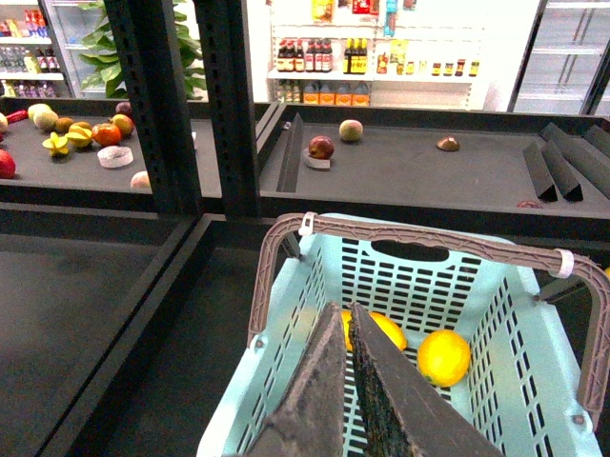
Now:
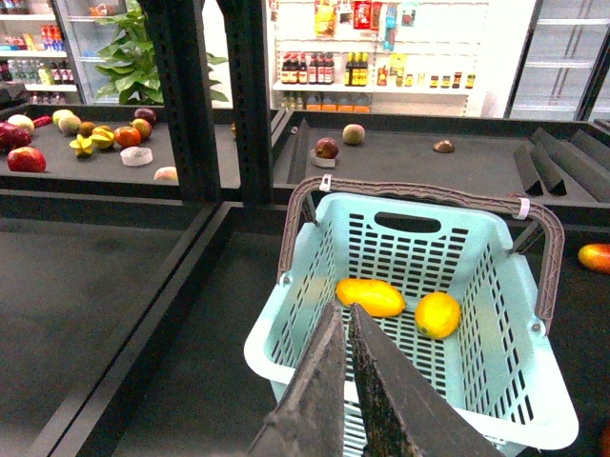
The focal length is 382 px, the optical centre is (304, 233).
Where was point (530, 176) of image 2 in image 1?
[542, 179]
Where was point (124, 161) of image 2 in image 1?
[101, 162]
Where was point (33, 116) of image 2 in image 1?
[8, 111]
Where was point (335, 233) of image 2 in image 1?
[326, 261]
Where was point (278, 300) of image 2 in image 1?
[248, 372]
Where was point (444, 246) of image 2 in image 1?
[452, 276]
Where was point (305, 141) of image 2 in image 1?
[298, 138]
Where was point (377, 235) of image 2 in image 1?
[375, 263]
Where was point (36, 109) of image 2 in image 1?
[11, 102]
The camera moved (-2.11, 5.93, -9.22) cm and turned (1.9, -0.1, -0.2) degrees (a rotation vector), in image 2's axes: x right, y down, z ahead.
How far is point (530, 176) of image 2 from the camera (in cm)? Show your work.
In image 1: (542, 179)
Lens distortion: small
Without the rotation = (542, 179) rotated by (-1.9, 0.1, 0.2) degrees = (542, 193)
Shift in y = 193 - 176 = 17 px
Pixels from centre = 193 - 233 = -40 px
Depth = (focal length · move down - pixels from centre · move ahead) / shift = (382 · 5.93 - (-40) · (-9.22)) / 17 = (2265.26 - 368.8) / 17 = 1896.46 / 17 = 111.6 cm
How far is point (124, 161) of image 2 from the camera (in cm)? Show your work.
In image 1: (101, 162)
Lens distortion: small
Without the rotation = (101, 162) rotated by (-1.9, 0.1, 0.2) degrees = (103, 174)
Shift in x = 103 - 124 = -21 px
Pixels from centre = 103 - 304 = -201 px
Depth = (focal length · move right - pixels from centre · move ahead) / shift = (382 · (-2.11) - (-201) · (-9.22)) / (-21) = (-806.02 - 1853.22) / (-21) = -2659.24 / (-21) = 126.6 cm
